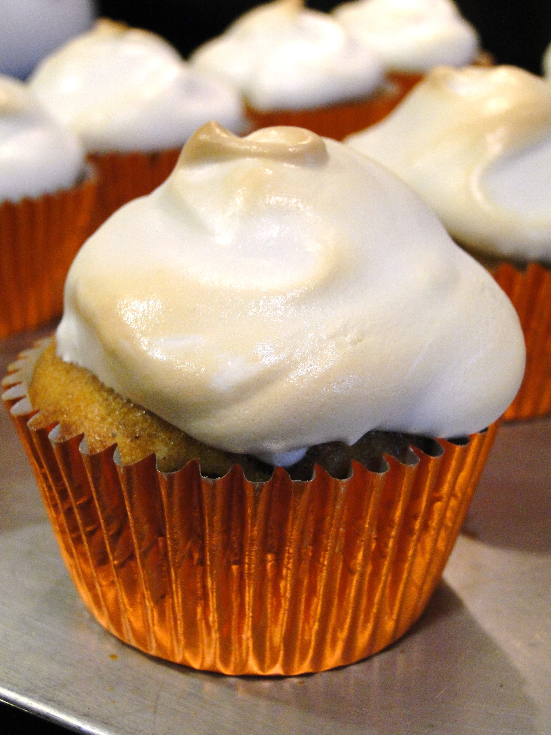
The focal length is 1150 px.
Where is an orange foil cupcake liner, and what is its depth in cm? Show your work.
Pixel: (416, 77)
Edge pixels: (391, 83), (494, 58)
Size in the image = √((494 − 391)² + (83 − 58)²) = 106 px
Actual size ≈ 4.4 cm
Depth = focal length × actual size ÷ size in the image = 1150 × 4.4 ÷ 106 = 47.7 cm
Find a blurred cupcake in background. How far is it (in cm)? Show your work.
Pixel: (131, 106)
Edge pixels: (46, 59), (241, 131)
Size in the image = √((241 − 46)² + (131 − 59)²) = 208 px
Actual size ≈ 6.9 cm
Depth = focal length × actual size ÷ size in the image = 1150 × 6.9 ÷ 208 = 38.1 cm
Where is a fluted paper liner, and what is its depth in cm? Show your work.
Pixel: (128, 177)
Edge pixels: (98, 197), (180, 148)
Size in the image = √((180 − 98)² + (197 − 148)²) = 96 px
Actual size ≈ 3.1 cm
Depth = focal length × actual size ÷ size in the image = 1150 × 3.1 ÷ 96 = 37.1 cm
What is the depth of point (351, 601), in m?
0.246
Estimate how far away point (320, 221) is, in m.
0.234
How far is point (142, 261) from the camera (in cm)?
23.5
